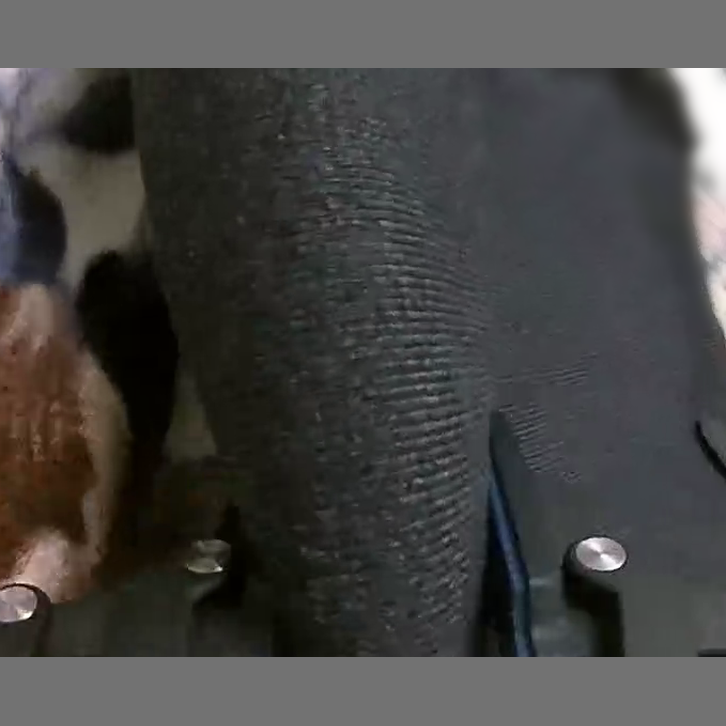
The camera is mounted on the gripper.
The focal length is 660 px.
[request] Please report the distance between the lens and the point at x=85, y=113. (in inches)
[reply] About 4.6 inches from the camera.
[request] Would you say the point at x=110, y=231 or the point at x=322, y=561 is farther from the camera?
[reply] The point at x=110, y=231 is the farther one.
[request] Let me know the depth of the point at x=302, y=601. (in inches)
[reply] About 2.9 inches.
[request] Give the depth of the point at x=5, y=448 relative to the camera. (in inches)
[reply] 4.2 inches or so.
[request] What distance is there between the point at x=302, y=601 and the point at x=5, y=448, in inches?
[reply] It comes to 2.6 inches.
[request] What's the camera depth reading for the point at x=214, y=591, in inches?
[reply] 3.1 inches or so.
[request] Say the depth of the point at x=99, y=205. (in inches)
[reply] The camera is 4.7 inches from the point at x=99, y=205.
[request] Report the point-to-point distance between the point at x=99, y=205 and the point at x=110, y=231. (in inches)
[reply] Around 0.2 inches.
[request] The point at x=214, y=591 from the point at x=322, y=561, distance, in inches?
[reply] Just about 0.6 inches.
